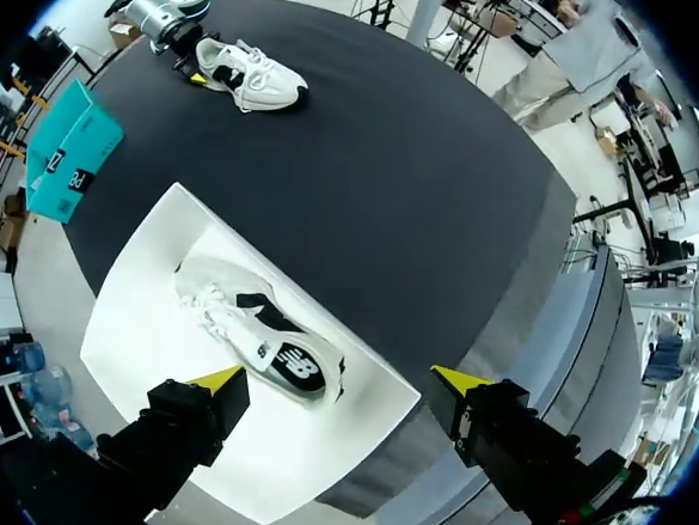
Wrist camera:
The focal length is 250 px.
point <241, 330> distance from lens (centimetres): 27.9
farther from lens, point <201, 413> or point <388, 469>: point <388, 469>
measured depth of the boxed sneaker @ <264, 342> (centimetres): 28.2
